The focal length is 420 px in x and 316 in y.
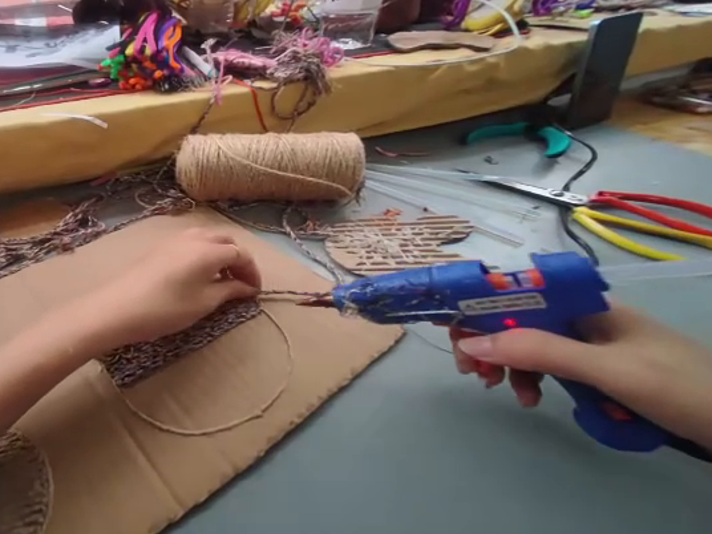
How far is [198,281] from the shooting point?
231mm

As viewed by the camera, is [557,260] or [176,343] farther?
[176,343]

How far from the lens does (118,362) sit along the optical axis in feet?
0.80

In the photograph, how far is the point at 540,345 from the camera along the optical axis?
21.6cm

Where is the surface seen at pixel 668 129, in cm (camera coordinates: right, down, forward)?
(34.3, -22.6, 64.9)

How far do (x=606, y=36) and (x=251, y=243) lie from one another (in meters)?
0.49

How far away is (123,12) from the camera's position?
47.8 cm

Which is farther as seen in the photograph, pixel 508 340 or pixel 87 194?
pixel 87 194

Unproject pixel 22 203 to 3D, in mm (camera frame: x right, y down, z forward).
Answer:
(-315, -72, 330)

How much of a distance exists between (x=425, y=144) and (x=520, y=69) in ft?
0.46

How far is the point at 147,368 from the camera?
0.816 ft

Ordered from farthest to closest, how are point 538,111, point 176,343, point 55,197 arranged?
point 538,111 > point 55,197 > point 176,343

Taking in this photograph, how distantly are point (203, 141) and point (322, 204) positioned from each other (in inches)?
5.52

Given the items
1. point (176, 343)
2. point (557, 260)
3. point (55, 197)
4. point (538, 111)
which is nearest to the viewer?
point (557, 260)

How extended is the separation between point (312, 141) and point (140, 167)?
188 millimetres

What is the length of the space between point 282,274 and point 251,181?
108 millimetres

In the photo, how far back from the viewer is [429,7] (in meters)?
0.59

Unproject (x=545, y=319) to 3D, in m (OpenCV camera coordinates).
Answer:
(0.067, 0.024, 0.222)

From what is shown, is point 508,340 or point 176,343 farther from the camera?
point 176,343

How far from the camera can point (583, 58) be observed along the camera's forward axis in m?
0.54

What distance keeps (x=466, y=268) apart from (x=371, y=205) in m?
0.22

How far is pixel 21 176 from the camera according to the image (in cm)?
30.7

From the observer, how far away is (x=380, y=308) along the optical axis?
0.23 metres
